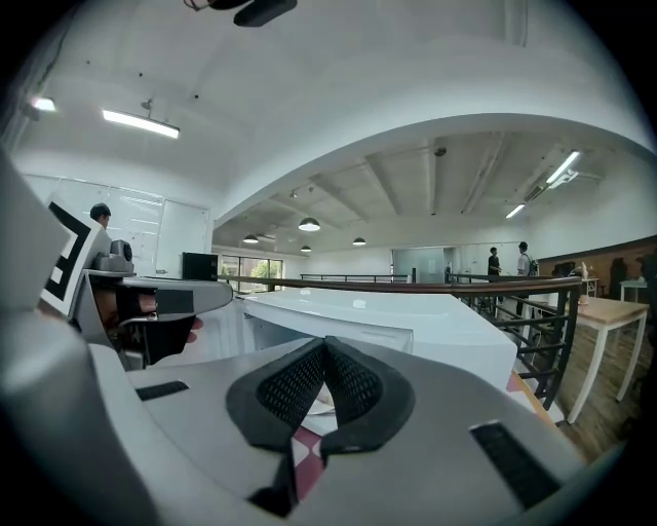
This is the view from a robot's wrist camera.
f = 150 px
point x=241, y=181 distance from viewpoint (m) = 2.42
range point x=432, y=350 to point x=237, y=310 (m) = 0.36
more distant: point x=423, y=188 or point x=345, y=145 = point x=423, y=188
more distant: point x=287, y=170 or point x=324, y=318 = point x=287, y=170
